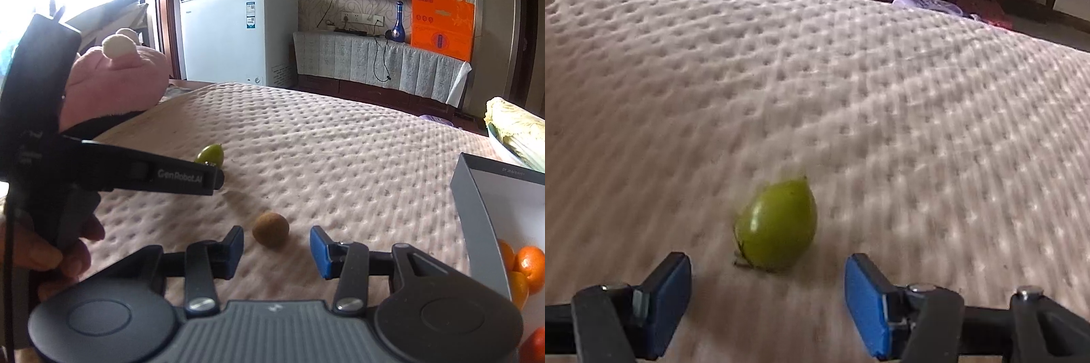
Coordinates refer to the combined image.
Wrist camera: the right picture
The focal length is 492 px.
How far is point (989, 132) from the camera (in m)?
0.27
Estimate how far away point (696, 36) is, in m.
0.32
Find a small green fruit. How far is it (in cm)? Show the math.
Location: (774, 222)
Edge pixels: (765, 186), (787, 269)
Size in the image = sqrt((787 - 765)**2 + (269 - 186)**2) = 86 px
Real size ~ 3.1 cm
Depth = focal length * real size / size in the image = 492 * 3.1 / 86 = 17.7 cm
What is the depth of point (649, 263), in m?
0.17
